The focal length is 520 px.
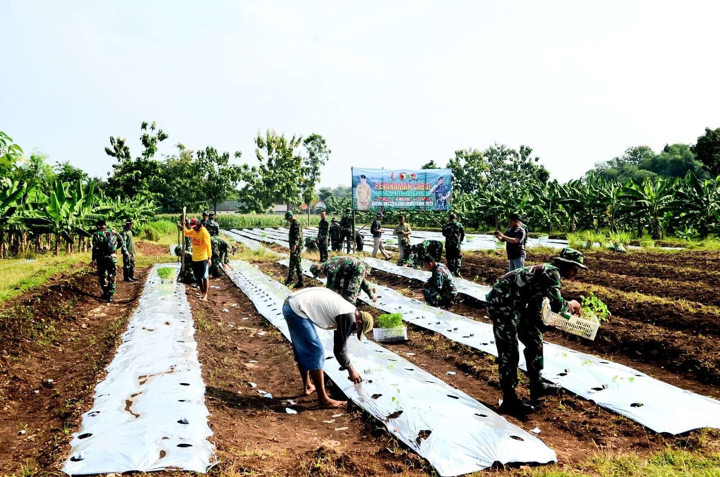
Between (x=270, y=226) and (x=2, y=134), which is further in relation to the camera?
(x=270, y=226)

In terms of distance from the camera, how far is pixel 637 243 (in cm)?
1738

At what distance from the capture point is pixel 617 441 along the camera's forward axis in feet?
14.3

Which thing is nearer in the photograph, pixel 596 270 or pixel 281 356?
pixel 281 356

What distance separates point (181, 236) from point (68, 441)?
29.1 meters

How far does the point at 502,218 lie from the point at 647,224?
9.10 metres

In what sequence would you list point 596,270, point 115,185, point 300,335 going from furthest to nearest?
point 115,185 → point 596,270 → point 300,335

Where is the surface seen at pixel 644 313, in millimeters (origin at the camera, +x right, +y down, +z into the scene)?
(4522, 1189, 8328)

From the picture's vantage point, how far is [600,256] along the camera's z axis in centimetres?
1456

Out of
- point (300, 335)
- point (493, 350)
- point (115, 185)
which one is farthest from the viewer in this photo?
point (115, 185)

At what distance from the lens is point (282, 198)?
2184 inches

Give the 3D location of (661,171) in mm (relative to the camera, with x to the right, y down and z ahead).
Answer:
(35890, -7987, 62344)

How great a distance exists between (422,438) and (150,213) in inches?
1271

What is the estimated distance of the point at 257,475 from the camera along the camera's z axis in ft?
12.0

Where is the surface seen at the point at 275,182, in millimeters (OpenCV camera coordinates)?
(-8803, -5838, 54312)

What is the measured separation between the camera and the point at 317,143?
191 feet

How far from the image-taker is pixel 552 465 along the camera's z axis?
150 inches

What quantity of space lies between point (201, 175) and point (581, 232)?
41.1 meters

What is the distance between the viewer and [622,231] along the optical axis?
19828 millimetres

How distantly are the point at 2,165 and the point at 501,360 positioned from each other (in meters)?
15.9

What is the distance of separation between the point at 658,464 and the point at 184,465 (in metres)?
3.40

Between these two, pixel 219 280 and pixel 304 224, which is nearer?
pixel 219 280

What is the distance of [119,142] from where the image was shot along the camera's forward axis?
33.6 meters
